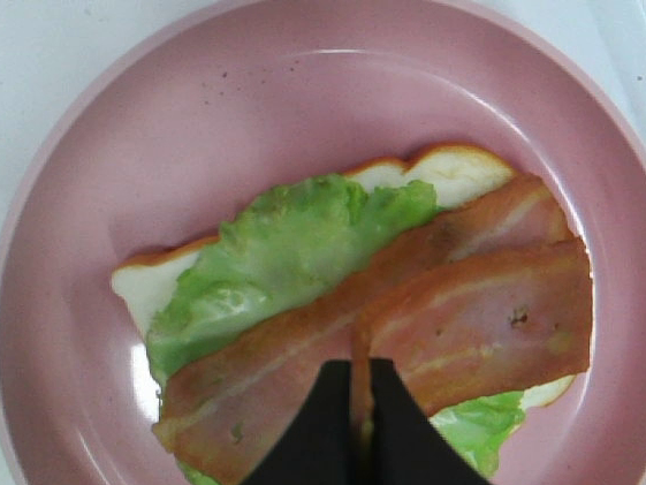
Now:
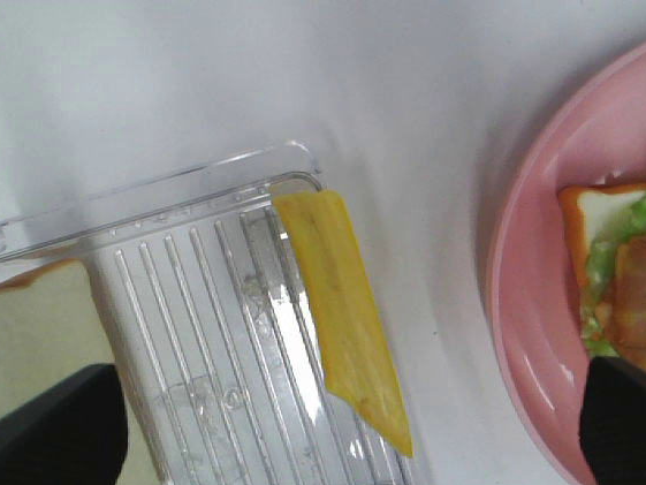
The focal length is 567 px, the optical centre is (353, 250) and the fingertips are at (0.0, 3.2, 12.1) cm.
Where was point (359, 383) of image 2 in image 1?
out of view
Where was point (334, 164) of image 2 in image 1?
out of view
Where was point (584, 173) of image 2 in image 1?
[149, 234]
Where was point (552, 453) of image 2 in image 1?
out of view
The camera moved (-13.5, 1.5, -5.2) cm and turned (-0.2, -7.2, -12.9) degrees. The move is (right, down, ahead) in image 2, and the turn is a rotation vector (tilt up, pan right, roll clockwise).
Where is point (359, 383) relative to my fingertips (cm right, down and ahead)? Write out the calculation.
Same point in image 1: out of view, so can't triangulate
Depth by eye ≈ 20.3 cm
Right of the camera = (x - centre x) * depth / focal length = (359 - 353) * 20.3 / 567 = 0.2 cm
Down from the camera = (y - centre y) * depth / focal length = (383 - 250) * 20.3 / 567 = 4.8 cm
From the fingertips = (right, down, depth) - fingertips = (0.2, 4.8, 20.3) - (0.0, 3.2, 12.1) = (0.2, 1.6, 8.2) cm
Would the fingertips close on that exact spot? no
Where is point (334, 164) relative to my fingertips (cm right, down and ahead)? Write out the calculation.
Same point in image 1: out of view, so can't triangulate
Depth by eye ≈ 24.2 cm
Right of the camera = (x - centre x) * depth / focal length = (334 - 353) * 24.2 / 567 = -0.8 cm
Down from the camera = (y - centre y) * depth / focal length = (164 - 250) * 24.2 / 567 = -3.7 cm
From the fingertips = (right, down, depth) - fingertips = (-0.8, -3.7, 24.2) - (0.0, 3.2, 12.1) = (-0.8, -6.9, 12.1) cm
Would the fingertips close on that exact spot? no
